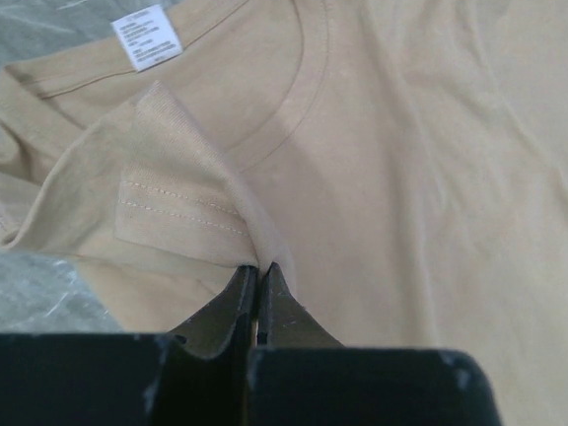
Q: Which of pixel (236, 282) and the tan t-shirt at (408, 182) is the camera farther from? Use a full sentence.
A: Between pixel (236, 282) and the tan t-shirt at (408, 182), the greater distance from the camera belongs to the tan t-shirt at (408, 182).
